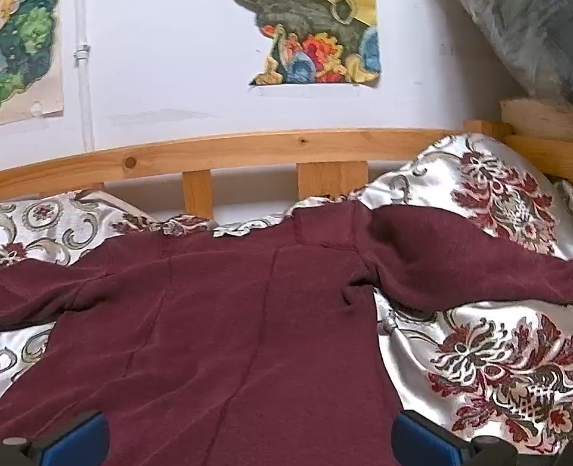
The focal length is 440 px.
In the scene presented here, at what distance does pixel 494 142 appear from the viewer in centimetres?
59.8

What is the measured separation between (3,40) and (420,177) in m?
0.796

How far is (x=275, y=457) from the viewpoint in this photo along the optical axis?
0.844ft

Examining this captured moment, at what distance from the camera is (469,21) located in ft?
2.456

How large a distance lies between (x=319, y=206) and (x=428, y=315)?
250mm

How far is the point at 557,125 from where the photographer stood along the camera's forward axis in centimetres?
57.5

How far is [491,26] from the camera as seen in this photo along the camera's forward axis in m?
0.572

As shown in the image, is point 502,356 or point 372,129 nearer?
point 502,356

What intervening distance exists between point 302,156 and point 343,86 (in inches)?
6.64

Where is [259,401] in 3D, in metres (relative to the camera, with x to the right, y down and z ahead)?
(-0.020, 0.125, 0.313)

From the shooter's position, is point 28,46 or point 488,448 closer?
point 488,448

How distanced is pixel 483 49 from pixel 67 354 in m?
0.863

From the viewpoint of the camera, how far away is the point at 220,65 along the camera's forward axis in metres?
0.745

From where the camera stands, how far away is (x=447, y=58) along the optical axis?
76.5cm

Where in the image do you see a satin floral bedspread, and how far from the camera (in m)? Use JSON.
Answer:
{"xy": [514, 364], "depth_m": 0.314}

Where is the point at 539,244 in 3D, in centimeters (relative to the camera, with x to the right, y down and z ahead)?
(30.3, 0.2, 47.0)

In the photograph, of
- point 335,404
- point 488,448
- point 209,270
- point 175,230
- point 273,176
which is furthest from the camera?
point 273,176

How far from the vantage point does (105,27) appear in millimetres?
709
